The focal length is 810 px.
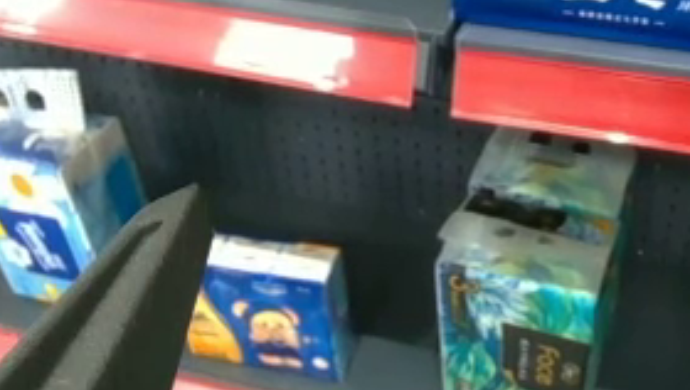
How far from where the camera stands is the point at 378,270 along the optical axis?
901 mm

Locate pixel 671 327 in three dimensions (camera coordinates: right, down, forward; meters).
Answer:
(0.344, 0.139, 0.799)

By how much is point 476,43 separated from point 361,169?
1.567ft

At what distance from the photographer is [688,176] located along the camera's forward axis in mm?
813

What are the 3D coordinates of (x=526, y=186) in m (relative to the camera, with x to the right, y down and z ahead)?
(0.160, -0.006, 0.694)

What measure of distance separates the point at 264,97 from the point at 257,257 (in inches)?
10.35

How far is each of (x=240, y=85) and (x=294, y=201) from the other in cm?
15.4

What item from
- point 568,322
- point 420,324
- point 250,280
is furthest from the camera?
point 420,324

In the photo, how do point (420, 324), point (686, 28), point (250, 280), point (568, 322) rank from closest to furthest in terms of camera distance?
1. point (686, 28)
2. point (568, 322)
3. point (250, 280)
4. point (420, 324)

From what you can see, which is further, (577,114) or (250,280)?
(250,280)

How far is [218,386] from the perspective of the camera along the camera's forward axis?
2.607 ft

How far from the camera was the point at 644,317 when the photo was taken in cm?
81.5

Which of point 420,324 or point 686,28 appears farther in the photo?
point 420,324

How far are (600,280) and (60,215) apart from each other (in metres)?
0.498

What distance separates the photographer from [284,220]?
98.2 cm

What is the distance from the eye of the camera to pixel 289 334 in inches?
29.66

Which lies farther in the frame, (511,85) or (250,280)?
(250,280)

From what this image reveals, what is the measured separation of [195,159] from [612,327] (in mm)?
545

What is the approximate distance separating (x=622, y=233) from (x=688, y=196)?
0.201 metres

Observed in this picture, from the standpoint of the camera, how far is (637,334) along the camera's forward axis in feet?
2.617

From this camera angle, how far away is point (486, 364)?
692 millimetres

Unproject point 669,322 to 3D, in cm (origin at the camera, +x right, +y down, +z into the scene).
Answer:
(34.4, 13.5, 80.6)

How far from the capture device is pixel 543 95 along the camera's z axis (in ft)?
1.502
